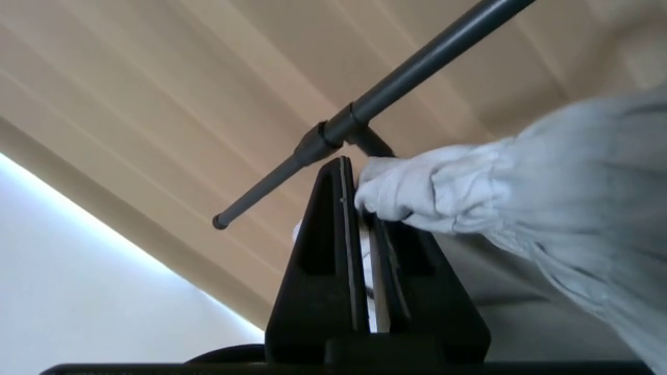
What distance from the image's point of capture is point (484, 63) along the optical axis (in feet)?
1.424

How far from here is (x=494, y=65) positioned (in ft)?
1.413

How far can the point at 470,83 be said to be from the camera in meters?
0.452

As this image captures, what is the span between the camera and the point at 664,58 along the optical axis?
14.94 inches
